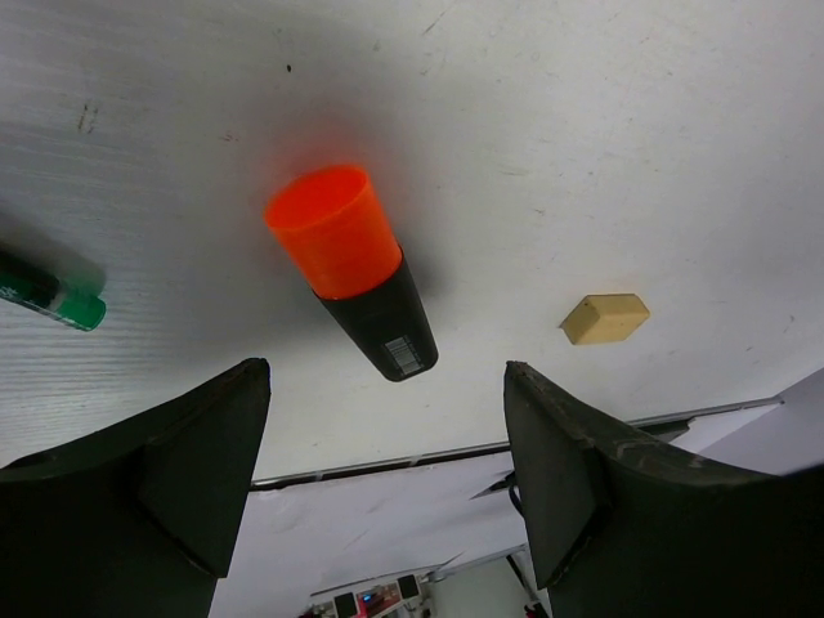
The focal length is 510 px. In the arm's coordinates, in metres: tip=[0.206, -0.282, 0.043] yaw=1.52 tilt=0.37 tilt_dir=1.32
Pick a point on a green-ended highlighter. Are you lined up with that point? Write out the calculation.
Green-ended highlighter: pixel (27, 283)
Spot straight below the gripper: (367, 330)
Gap right in the picture ~ -0.074 m
Gap up in the picture ~ 0.044 m
Picture right, in the arm's axes = (cos(yaw), sin(yaw)) = (cos(1.52), sin(1.52)) = (0.051, 0.999)
Picture up, in the arm's axes = (-sin(yaw), cos(yaw)) = (-0.999, 0.051)
Move = gap right * picture right + gap up * picture up = -0.074 * (0.051, 0.999) + 0.044 * (-0.999, 0.051) = (-0.048, -0.072) m
New position = tip + move = (0.206, -0.282) + (-0.048, -0.072) = (0.158, -0.354) m
Distance to move = sqrt((-0.048)**2 + (-0.072)**2) = 0.087 m
Lined up (within 0.02 m)? 0.087 >= 0.02, so no
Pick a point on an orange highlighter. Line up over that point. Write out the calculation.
Orange highlighter: pixel (327, 219)
Spot straight below the gripper: (367, 330)
Gap right in the picture ~ -0.007 m
Gap up in the picture ~ 0.051 m
Picture right, in the arm's axes = (cos(yaw), sin(yaw)) = (cos(1.52), sin(1.52)) = (0.051, 0.999)
Picture up, in the arm's axes = (-sin(yaw), cos(yaw)) = (-0.999, 0.051)
Move = gap right * picture right + gap up * picture up = -0.007 * (0.051, 0.999) + 0.051 * (-0.999, 0.051) = (-0.051, -0.004) m
New position = tip + move = (0.206, -0.282) + (-0.051, -0.004) = (0.155, -0.286) m
Distance to move = sqrt((-0.051)**2 + (-0.004)**2) = 0.051 m
Lined up to begin with (within 0.02 m)? 0.051 >= 0.02, so no
